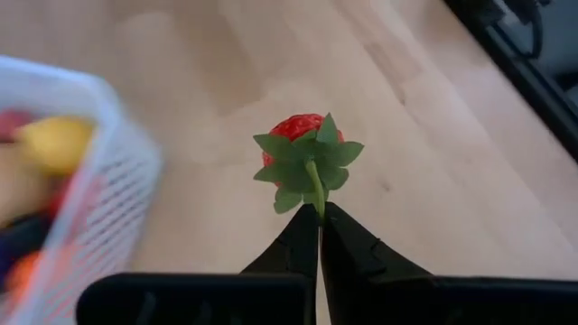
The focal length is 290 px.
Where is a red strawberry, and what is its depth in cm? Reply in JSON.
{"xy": [300, 123], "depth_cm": 10.9}
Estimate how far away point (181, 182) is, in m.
0.218
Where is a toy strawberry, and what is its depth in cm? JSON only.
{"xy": [308, 153], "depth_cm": 10.6}
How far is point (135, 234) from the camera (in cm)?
20.5
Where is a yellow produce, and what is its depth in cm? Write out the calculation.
Location: (55, 138)
Opposite edges: (43, 170), (61, 116)
Apparent size = sqrt((61 - 43)^2 + (170 - 116)^2) = 57 px
Physical size: about 3.7 cm
Depth = focal length * physical size / apparent size = 290 * 3.7 / 57 = 18.8 cm
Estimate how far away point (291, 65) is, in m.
0.245
